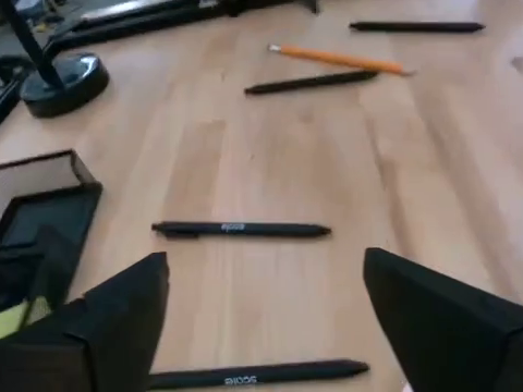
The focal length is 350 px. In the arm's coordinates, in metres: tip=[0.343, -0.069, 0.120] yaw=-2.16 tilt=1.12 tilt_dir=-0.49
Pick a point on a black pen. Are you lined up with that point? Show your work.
Black pen: at (174, 229)
Spot straight below the gripper: (293, 383)
Error right in the picture: about -0.084 m
Error up in the picture: about 0.122 m
Picture right, in the arm's axes = (cos(yaw), sin(yaw)) = (cos(-2.16), sin(-2.16)) = (-0.556, -0.831)
Picture up, in the arm's axes = (-sin(yaw), cos(yaw)) = (0.831, -0.556)
Move = error right * picture right + error up * picture up = -0.084 * (-0.556, -0.831) + 0.122 * (0.831, -0.556) = (0.148, 0.002) m
Target = tip + move = (0.343, -0.069) + (0.148, 0.002) = (0.491, -0.067) m
Distance to move = sqrt(0.148^2 + 0.002^2) = 0.148 m
Lined up (within 0.02 m)? 0.148 >= 0.02, so no
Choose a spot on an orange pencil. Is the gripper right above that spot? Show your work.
Orange pencil: at (312, 54)
Spot straight below the gripper: (293, 383)
Error right in the picture: about 0.065 m
Error up in the picture: about 0.358 m
Picture right, in the arm's axes = (cos(yaw), sin(yaw)) = (cos(-2.16), sin(-2.16)) = (-0.556, -0.831)
Picture up, in the arm's axes = (-sin(yaw), cos(yaw)) = (0.831, -0.556)
Move = error right * picture right + error up * picture up = 0.065 * (-0.556, -0.831) + 0.358 * (0.831, -0.556) = (0.261, -0.253) m
Target = tip + move = (0.343, -0.069) + (0.261, -0.253) = (0.604, -0.322) m
Distance to move = sqrt(0.261^2 + (-0.253)^2) = 0.363 m
Lined up (within 0.02 m)? 0.363 >= 0.02, so no
